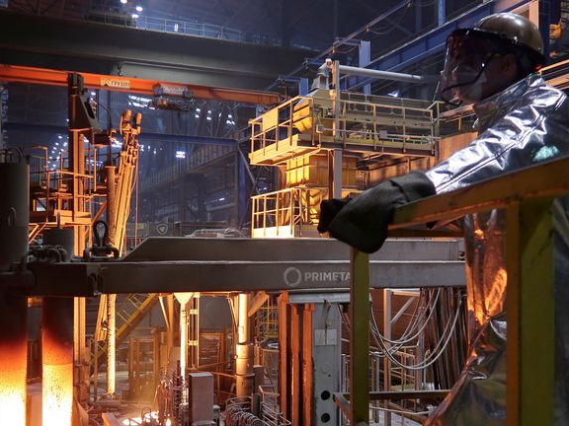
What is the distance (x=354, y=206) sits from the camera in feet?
6.80

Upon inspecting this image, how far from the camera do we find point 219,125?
109 feet

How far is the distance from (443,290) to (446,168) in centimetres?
709

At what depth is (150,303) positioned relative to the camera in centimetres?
1710

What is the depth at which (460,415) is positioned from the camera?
224 centimetres

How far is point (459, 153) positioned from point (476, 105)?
0.66 metres

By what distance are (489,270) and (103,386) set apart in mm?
17530

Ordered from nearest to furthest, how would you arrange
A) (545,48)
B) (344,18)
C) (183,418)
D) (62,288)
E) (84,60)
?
(62,288), (183,418), (545,48), (84,60), (344,18)

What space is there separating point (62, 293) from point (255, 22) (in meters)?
27.1

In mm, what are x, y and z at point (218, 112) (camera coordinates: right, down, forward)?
(-4238, -6456, 33779)

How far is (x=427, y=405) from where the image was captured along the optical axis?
12091 millimetres

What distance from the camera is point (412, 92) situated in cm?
2386

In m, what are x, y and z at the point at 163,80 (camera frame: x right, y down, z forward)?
(-4.64, -5.09, 19.97)

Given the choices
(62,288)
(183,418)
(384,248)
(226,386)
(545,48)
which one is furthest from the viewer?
(226,386)

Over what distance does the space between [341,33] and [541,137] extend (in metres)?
28.3

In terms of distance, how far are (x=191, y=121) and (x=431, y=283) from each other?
34009 mm

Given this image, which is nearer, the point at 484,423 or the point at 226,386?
the point at 484,423

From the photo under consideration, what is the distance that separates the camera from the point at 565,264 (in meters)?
2.21

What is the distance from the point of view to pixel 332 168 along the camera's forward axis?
15860 mm

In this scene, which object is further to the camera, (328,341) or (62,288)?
(328,341)

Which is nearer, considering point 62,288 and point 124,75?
point 62,288

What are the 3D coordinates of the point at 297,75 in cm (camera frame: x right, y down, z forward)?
(54, -573, 2199)

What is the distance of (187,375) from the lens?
39.6 ft
